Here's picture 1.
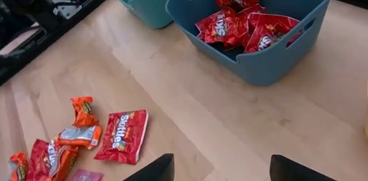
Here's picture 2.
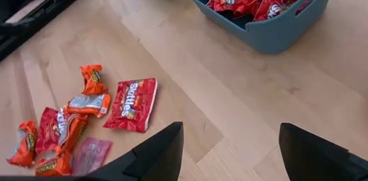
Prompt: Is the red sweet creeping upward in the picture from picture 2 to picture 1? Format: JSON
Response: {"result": "no"}

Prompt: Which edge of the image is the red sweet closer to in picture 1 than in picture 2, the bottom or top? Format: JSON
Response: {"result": "bottom"}

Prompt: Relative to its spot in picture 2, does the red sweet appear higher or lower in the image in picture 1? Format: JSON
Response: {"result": "lower"}

